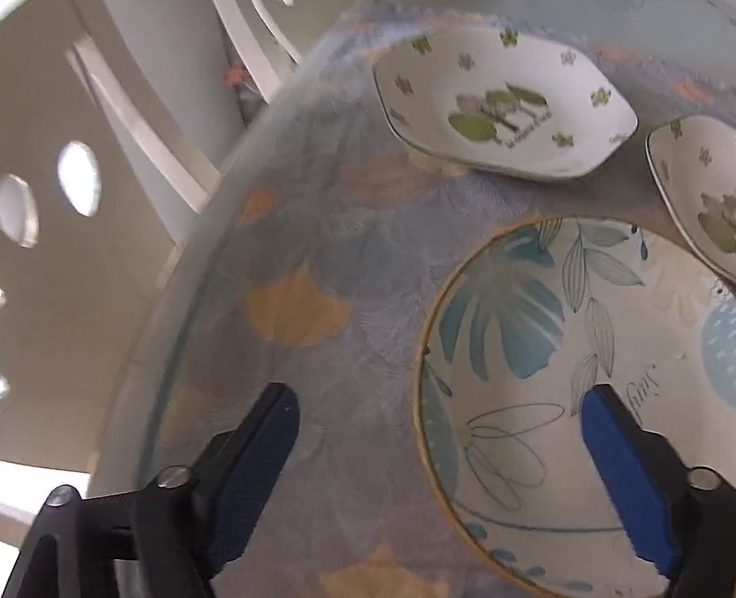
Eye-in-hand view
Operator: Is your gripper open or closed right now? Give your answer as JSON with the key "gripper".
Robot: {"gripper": "open"}
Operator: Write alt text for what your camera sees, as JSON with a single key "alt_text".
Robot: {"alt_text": "A gripper with blue pads above a table with a patterned cover, where decorated dishes are laid out beside a pale chair."}
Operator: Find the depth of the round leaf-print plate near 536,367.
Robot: Estimated at 8 in.
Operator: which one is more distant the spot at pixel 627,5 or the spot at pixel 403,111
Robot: The spot at pixel 627,5, I'd say.
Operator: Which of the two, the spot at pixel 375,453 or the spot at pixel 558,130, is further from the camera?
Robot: The spot at pixel 558,130, I'd say.
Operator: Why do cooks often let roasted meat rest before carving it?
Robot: So it keeps more of its juices
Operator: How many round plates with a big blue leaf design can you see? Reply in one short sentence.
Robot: I can see one round plate like that.
